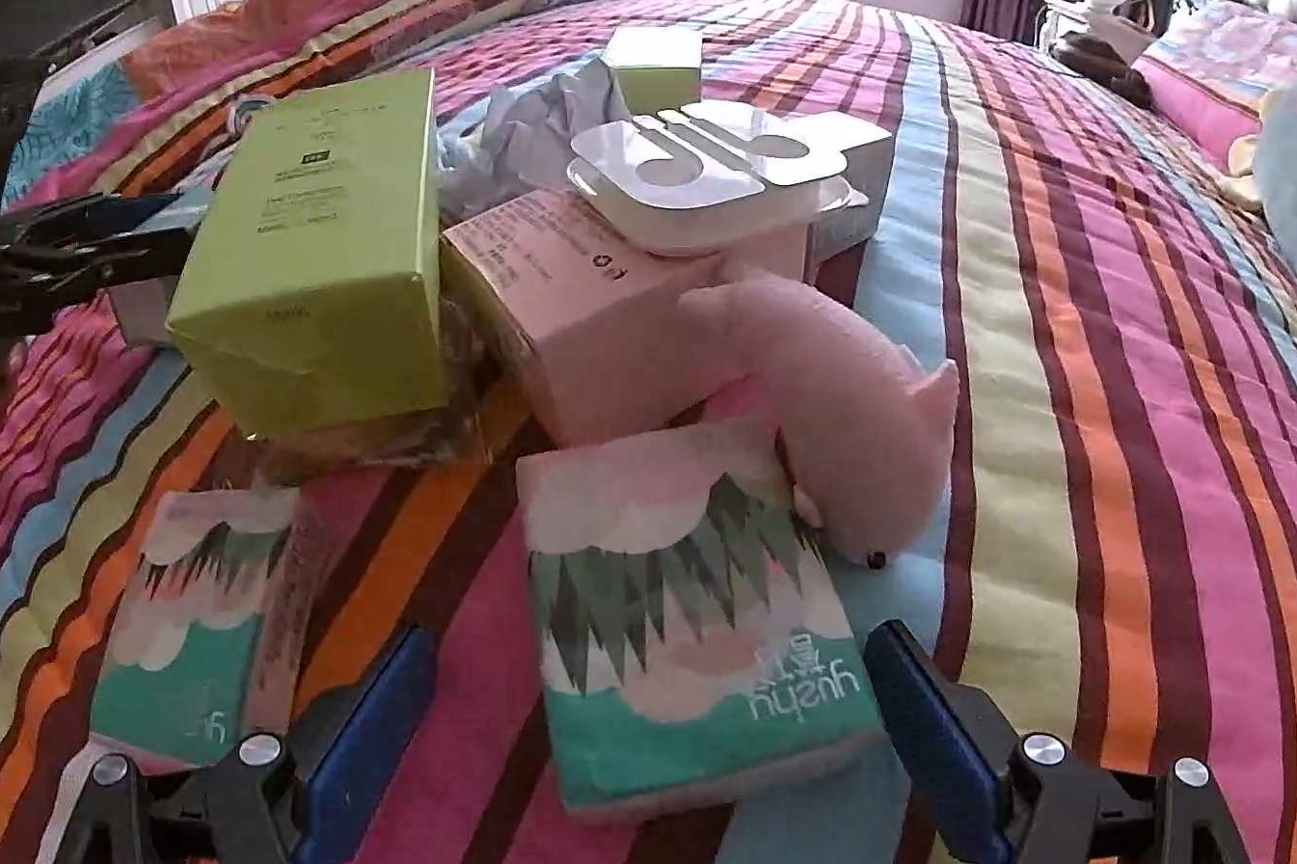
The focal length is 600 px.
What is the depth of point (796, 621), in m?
0.10
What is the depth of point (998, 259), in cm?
20.8
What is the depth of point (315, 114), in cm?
12.1
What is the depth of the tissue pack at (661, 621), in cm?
10.5
